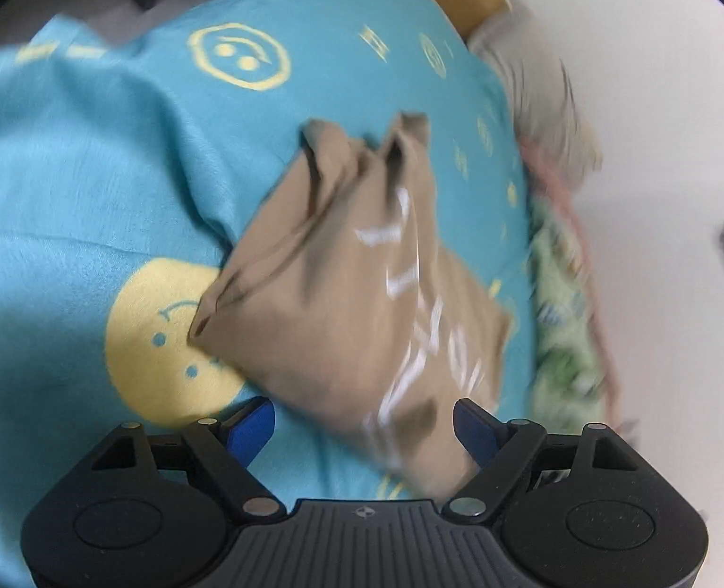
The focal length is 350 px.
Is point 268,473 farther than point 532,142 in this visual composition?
No

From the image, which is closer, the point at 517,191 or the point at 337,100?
the point at 337,100

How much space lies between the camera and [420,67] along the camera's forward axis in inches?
16.95

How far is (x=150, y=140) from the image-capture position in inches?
5.30

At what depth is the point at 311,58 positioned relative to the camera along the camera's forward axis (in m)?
0.244

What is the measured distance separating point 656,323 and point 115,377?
4.052ft

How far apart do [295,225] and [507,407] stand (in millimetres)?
468

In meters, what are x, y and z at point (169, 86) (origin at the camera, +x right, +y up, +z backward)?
(-0.103, 0.115, -0.146)

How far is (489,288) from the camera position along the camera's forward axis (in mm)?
450

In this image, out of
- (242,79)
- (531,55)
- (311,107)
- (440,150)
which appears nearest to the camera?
(242,79)

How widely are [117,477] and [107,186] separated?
0.391 ft

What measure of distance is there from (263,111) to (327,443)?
7.93 inches

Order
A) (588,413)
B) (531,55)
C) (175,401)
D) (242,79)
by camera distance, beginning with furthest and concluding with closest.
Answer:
(531,55), (588,413), (242,79), (175,401)

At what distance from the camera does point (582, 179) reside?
1.044 meters

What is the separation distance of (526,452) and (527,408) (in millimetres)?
588

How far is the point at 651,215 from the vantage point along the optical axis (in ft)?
3.358

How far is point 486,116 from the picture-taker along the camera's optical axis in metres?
0.687

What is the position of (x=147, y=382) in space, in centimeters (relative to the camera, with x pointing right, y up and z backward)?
(-8.7, -3.4, -12.0)

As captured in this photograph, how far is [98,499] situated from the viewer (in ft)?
0.157

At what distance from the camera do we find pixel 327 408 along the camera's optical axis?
14.3 cm

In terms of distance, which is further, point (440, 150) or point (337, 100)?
point (440, 150)

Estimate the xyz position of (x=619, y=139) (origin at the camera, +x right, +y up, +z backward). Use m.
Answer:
(0.968, 0.612, -0.978)

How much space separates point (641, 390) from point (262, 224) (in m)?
1.056
